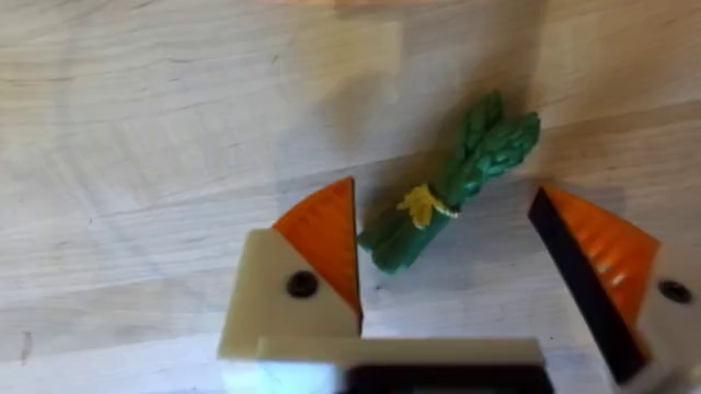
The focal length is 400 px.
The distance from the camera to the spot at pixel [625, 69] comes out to 16.4 centimeters.
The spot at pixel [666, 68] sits 16.3 centimeters from the camera.
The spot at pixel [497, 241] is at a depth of 20.8 centimeters.
